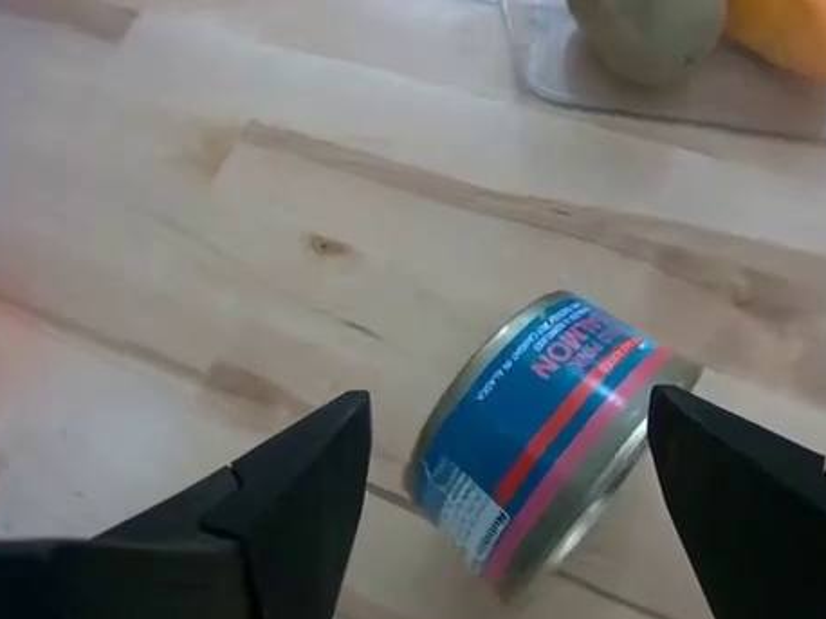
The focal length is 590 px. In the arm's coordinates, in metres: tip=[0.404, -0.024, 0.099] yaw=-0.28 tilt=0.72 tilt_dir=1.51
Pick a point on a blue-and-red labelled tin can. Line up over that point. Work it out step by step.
Blue-and-red labelled tin can: at (532, 441)
Where the gripper would land: (535, 438)
Offset right in the image: about -0.001 m
Offset up in the image: about 0.000 m
Image right, in the arm's axes = (cos(yaw), sin(yaw)) = (cos(-0.28), sin(-0.28)) = (0.961, -0.276)
Image up, in the arm's axes = (-sin(yaw), cos(yaw)) = (0.276, 0.961)
Move = offset right * image right + offset up * image up = -0.001 * (0.961, -0.276) + 0.000 * (0.276, 0.961) = (-0.001, 0.000) m
Goal = tip + move = (0.404, -0.024) + (-0.001, 0.000) = (0.403, -0.024) m
Distance to move = sqrt((-0.001)^2 + 0.000^2) = 0.001 m
Lined up already (within 0.02 m)? 0.001 < 0.02, so yes
